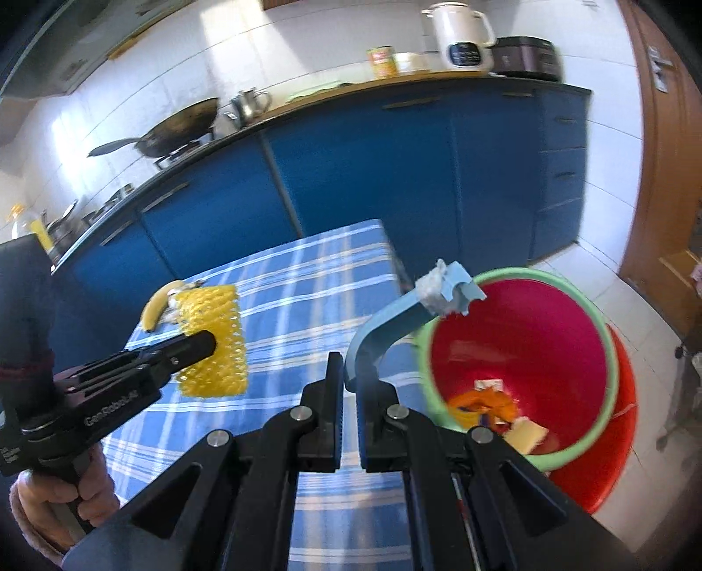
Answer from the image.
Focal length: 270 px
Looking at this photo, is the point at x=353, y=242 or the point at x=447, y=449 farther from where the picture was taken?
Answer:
point at x=353, y=242
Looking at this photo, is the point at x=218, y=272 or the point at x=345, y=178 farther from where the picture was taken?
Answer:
point at x=345, y=178
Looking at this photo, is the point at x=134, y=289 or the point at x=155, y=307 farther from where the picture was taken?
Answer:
point at x=134, y=289
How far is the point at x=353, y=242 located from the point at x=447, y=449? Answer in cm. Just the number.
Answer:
40.0
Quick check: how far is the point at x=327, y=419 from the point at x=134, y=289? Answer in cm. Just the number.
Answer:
85.5
